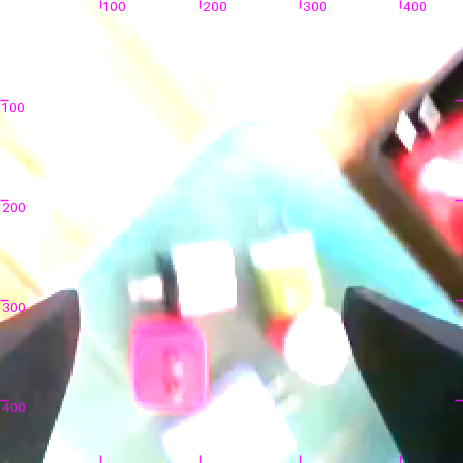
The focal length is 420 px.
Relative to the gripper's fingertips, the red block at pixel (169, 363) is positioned 16 mm left, 67 mm down and 60 mm forward.
